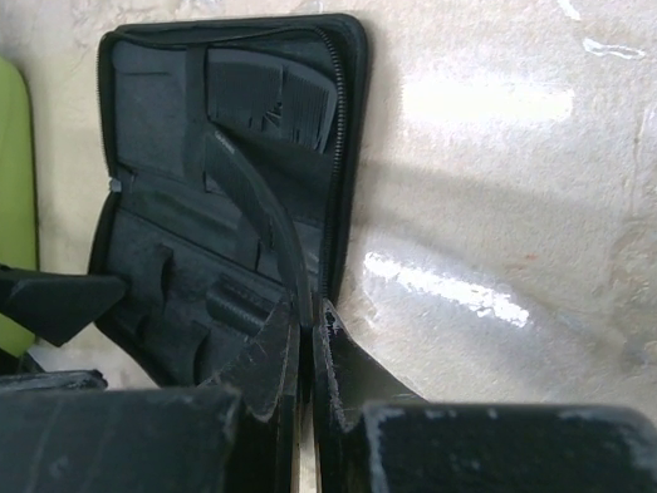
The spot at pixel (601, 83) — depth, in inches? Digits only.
5.9
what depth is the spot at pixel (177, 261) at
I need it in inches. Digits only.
11.7
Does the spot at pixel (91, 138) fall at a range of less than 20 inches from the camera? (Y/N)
Y
